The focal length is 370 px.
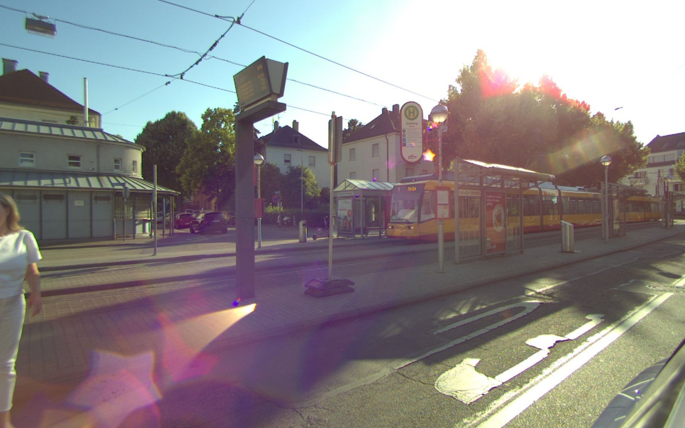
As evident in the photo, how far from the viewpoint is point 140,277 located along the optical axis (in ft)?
25.3

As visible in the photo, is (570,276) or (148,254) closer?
(570,276)

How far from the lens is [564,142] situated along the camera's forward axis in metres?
36.8

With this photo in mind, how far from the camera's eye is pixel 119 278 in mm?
7583

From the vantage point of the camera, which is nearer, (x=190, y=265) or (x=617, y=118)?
(x=190, y=265)

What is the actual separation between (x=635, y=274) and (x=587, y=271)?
0.97m

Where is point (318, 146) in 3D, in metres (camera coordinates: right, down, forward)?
(-3.83, -10.14, 57.89)

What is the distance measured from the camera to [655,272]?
892 centimetres

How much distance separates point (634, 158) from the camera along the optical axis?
47730 millimetres

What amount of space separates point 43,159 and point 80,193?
116 inches

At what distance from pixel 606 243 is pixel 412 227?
7.71 meters

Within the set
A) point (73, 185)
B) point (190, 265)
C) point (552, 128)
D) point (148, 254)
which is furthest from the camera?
point (552, 128)

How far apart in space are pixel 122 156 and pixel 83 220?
4610 millimetres

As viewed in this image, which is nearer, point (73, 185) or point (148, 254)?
point (148, 254)

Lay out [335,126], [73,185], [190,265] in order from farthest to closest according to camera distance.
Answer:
[73,185]
[190,265]
[335,126]

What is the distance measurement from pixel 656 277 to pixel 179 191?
24.0 m

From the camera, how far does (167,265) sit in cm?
1034

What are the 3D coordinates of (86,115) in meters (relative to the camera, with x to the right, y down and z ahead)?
(-23.09, -8.55, 32.68)

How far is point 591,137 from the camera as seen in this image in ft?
132

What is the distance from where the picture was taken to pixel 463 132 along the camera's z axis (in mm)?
29649

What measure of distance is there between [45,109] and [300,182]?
26960 mm

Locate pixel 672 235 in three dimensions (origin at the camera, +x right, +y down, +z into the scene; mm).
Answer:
(18132, 1125, 20730)

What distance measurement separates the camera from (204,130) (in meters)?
46.7
